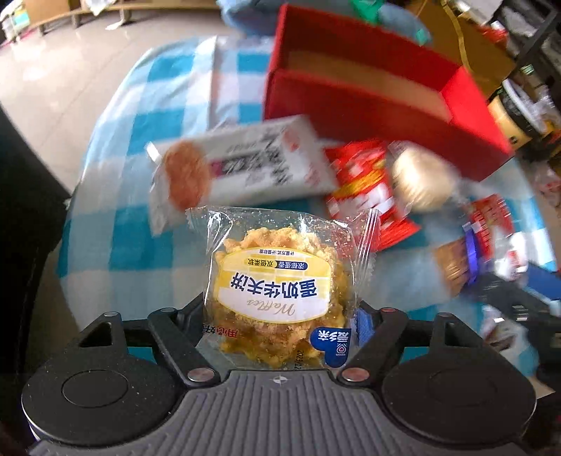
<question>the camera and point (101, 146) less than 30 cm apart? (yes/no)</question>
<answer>yes</answer>
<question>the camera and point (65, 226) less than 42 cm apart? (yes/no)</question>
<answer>yes</answer>
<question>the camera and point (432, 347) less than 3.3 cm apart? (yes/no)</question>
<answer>no</answer>
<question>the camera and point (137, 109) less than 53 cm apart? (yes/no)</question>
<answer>yes</answer>
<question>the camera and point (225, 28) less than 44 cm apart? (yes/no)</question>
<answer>no</answer>
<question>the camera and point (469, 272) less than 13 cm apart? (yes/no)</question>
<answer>no</answer>
